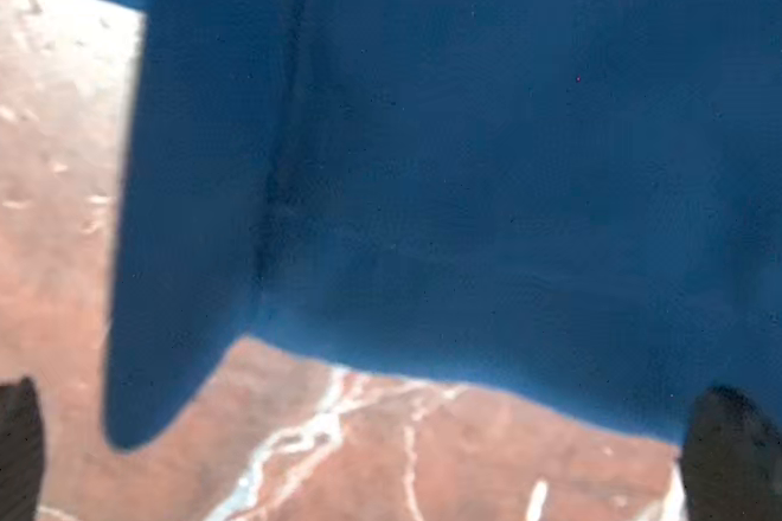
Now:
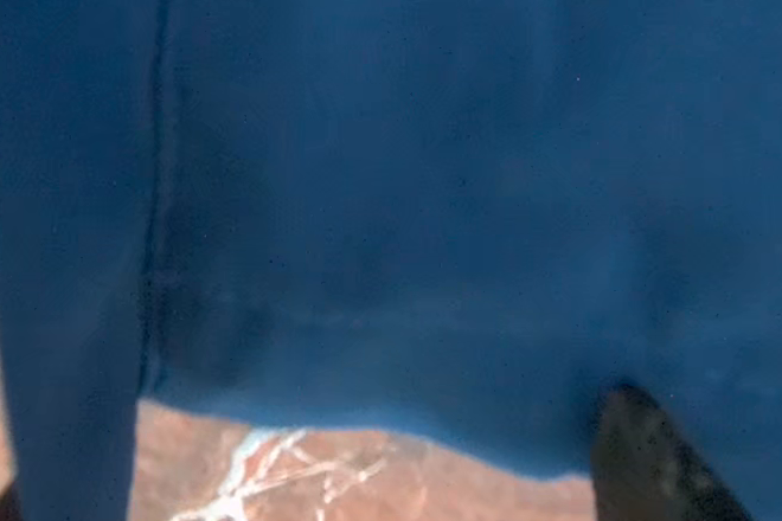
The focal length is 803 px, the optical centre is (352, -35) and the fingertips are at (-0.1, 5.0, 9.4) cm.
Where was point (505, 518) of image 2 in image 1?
[582, 437]
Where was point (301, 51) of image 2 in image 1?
out of view
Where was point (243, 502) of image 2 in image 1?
[339, 419]
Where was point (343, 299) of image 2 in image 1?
[446, 242]
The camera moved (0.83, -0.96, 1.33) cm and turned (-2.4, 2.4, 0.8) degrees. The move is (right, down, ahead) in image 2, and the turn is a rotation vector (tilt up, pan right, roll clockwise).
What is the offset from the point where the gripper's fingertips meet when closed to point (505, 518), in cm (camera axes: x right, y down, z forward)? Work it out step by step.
Same point in image 1: (582, 437)
Lens distortion: small
With the camera's turn undone = (582, 437) rotated by (2.4, -2.4, -0.8) degrees = (547, 385)
Parallax in y = 385 - 518 = -133 px
Pixels from centre = 385 - (-35) = 420 px
Depth = (focal length · move down - pixels from centre · move ahead) / parallax = (803 · (-0.96) - 420 · 1.33) / (-133) = (-770.88 - 558.6) / (-133) = -1329.48 / (-133) = 10.0 cm
Right of the camera ≈ 1.9 cm
Down from the camera ≈ 6.5 cm
Offset = (right, down, depth) - fingertips = (1.9, 6.5, 10.0) - (-0.1, 5.0, 9.4) = (2.0, 1.5, 0.6) cm
Between the fingers? maybe
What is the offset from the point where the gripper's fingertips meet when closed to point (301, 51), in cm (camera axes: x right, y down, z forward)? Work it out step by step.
Same point in image 1: out of view, so can't triangulate
Depth by eye ≈ 8.0 cm
Right of the camera = (x - centre x) · depth / focal length = (301 - 352) · 8.0 / 803 = -0.5 cm
Down from the camera = (y - centre y) · depth / focal length = (51 - (-35)) · 8.0 / 803 = 0.9 cm
Offset = (right, down, depth) - fingertips = (-0.5, 0.9, 8.0) - (-0.1, 5.0, 9.4) = (-0.4, -4.1, -1.4) cm
Between the fingers? no
